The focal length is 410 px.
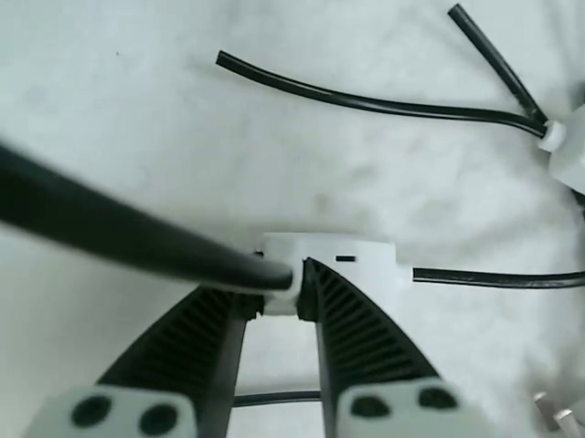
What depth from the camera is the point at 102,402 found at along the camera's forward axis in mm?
74

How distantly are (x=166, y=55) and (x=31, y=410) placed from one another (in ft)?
0.475

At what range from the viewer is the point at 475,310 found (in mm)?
170

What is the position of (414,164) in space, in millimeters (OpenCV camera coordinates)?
(53, -21, 175)

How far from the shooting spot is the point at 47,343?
15.4cm

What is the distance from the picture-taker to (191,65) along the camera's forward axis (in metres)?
0.171

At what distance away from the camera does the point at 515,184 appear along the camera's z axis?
0.582 ft

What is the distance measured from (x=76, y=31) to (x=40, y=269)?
95 mm

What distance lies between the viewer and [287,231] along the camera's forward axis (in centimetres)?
16.7

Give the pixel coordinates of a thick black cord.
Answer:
[110,224]

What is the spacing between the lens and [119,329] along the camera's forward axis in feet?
0.514

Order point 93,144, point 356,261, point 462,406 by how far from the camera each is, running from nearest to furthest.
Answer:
point 462,406
point 356,261
point 93,144

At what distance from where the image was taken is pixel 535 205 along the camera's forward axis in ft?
0.581

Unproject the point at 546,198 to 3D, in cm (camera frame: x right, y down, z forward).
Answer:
(11.0, -0.7, 17.8)

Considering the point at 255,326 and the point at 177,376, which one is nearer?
the point at 177,376

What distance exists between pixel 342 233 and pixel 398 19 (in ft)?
0.321

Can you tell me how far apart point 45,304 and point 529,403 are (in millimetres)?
193

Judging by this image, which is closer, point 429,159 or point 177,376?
point 177,376
